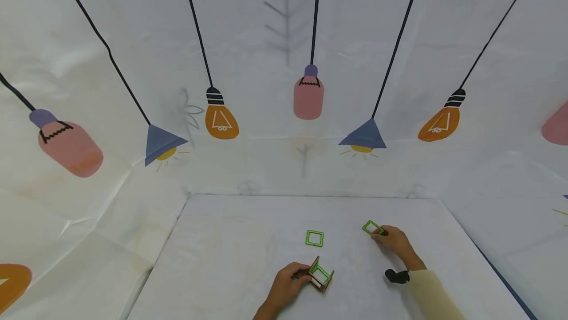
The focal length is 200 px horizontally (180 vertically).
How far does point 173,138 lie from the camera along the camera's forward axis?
61.4cm

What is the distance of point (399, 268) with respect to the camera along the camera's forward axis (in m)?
0.555

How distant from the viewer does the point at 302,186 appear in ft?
2.538

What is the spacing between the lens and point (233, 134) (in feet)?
1.998

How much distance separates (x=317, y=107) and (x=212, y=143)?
348 mm

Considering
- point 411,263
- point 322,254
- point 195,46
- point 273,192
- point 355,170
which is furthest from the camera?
point 273,192

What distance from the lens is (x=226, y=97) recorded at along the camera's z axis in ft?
1.739

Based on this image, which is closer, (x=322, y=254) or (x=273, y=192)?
(x=322, y=254)

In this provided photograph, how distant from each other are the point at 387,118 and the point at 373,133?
5.7 centimetres

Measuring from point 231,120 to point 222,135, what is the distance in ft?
0.232

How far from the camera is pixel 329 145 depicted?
62.9 cm

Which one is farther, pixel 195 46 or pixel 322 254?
pixel 322 254

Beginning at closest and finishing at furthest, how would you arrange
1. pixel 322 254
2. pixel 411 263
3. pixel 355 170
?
pixel 411 263
pixel 322 254
pixel 355 170

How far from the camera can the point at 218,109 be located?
55.6 cm

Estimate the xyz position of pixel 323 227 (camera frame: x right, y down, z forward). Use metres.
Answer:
(0.136, 0.257, 0.702)

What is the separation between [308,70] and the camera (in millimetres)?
475

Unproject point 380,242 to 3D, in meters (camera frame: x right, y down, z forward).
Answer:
(0.302, 0.282, 0.633)

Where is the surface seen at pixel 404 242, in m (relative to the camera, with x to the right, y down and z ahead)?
(0.340, 0.257, 0.575)

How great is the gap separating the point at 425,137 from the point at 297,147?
378mm

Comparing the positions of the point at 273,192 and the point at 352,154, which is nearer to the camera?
the point at 352,154

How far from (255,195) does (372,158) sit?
46.4 cm

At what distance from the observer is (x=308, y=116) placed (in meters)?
0.555

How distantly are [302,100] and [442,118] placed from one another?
385 mm
